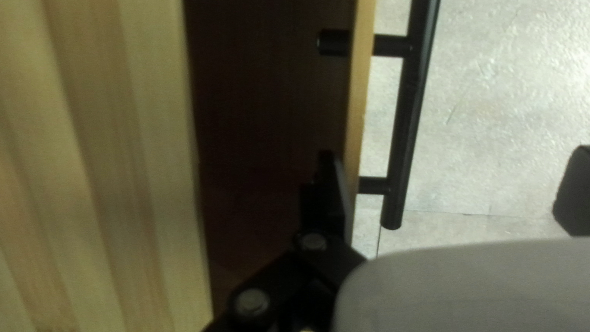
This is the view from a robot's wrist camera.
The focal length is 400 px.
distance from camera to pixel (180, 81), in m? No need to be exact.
About 0.12 metres.
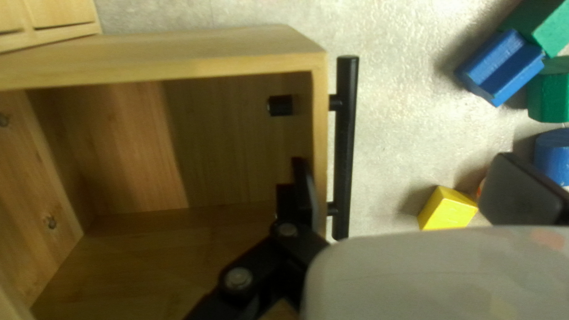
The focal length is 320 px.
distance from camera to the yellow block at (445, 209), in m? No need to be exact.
About 0.28 metres.
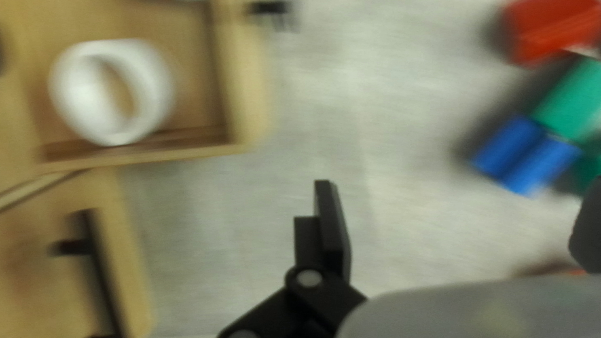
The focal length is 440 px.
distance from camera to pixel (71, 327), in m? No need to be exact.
About 0.28 metres.
